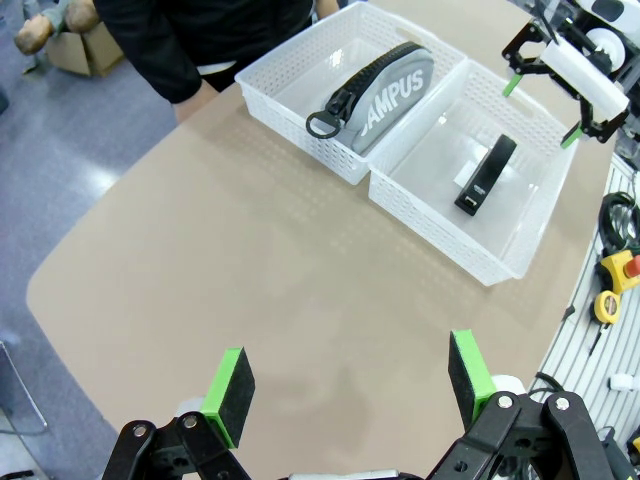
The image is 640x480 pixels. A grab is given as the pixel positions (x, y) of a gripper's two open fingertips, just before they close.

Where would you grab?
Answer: [[470, 163], [500, 184]]

